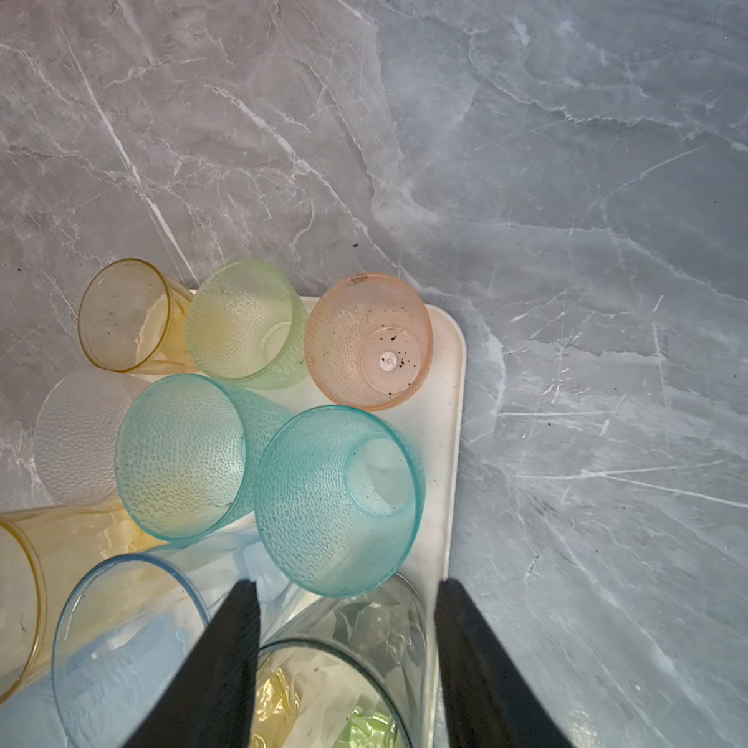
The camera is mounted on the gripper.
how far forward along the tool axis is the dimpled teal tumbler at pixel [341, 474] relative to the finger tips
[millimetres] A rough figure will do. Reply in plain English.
89 mm or so.

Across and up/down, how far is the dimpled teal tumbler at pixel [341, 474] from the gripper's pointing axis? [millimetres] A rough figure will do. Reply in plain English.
Shift 4 mm to the left and 42 mm down.

